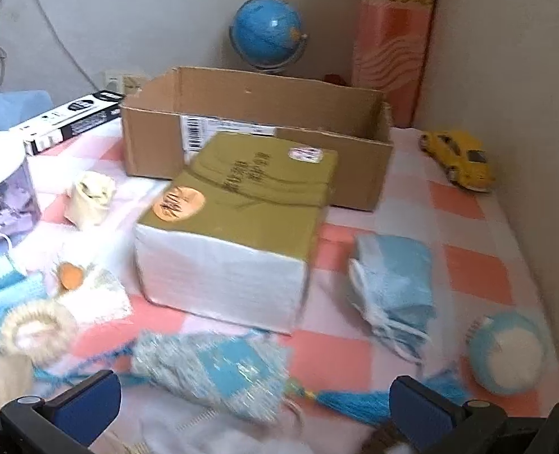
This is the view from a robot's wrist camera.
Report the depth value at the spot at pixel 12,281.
215 mm
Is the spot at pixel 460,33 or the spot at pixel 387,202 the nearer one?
the spot at pixel 387,202
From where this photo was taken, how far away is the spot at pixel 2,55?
1316 mm
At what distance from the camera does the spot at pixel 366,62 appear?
839 mm
